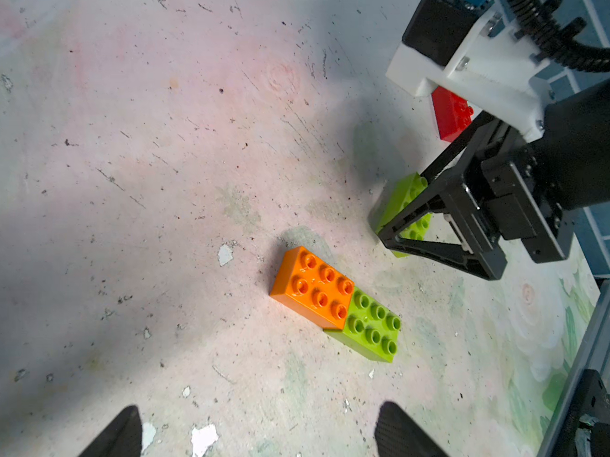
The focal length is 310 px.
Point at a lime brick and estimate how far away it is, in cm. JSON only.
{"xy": [371, 327], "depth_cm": 20.7}
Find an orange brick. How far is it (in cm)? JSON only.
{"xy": [311, 287], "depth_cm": 18.7}
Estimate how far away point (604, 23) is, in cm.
43.2
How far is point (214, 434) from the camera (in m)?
0.164
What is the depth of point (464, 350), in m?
0.278
